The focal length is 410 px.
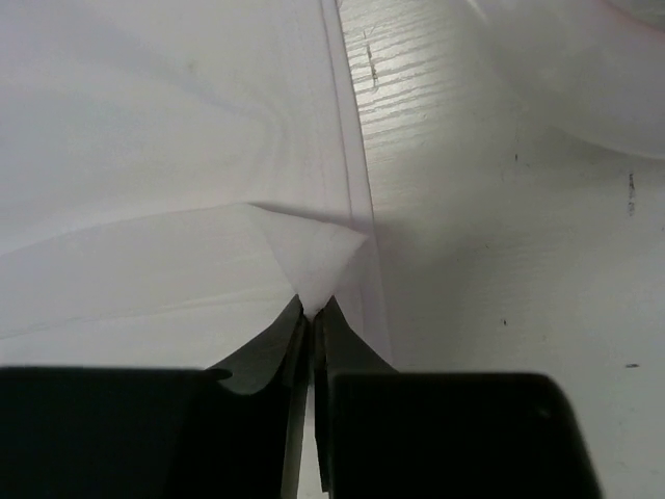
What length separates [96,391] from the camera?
0.03 meters

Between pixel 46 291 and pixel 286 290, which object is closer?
pixel 286 290

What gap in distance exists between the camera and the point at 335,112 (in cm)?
15.6

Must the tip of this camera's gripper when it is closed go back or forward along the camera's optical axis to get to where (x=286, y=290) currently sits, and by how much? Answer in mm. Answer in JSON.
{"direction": "forward", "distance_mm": 30}

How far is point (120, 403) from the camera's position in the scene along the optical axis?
3.2 centimetres

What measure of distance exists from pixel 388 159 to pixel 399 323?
2.71 inches

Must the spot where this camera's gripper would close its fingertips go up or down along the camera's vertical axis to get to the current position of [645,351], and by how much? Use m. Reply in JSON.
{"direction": "down", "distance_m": 0.021}

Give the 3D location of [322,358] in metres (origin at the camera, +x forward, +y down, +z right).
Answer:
(0.088, 0.022, -0.002)

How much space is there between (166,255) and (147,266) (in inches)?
0.51

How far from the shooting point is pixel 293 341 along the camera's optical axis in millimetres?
96

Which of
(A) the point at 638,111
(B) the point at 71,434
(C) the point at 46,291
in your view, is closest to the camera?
(B) the point at 71,434

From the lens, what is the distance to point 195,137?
17.0 cm

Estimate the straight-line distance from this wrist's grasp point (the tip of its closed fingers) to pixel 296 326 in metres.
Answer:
0.04

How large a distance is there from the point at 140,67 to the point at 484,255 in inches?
6.29

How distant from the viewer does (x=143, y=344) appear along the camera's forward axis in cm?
20.7

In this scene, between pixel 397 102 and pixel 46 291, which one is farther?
pixel 46 291

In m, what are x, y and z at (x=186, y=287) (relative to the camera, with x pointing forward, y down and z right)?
(0.191, 0.015, -0.069)

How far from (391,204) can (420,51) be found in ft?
0.18

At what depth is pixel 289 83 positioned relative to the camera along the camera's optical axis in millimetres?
157

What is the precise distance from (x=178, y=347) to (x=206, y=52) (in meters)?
0.14

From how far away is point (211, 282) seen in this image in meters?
0.19

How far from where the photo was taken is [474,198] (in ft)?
0.51

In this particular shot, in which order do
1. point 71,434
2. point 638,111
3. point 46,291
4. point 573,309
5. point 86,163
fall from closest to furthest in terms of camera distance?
point 71,434, point 638,111, point 573,309, point 86,163, point 46,291

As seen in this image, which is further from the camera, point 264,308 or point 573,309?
point 264,308

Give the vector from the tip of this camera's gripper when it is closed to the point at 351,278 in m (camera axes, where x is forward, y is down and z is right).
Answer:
(0.022, -0.007, 0.014)

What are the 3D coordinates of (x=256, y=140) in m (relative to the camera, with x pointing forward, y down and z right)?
(0.165, -0.047, -0.031)

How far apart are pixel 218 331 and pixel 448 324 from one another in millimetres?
106
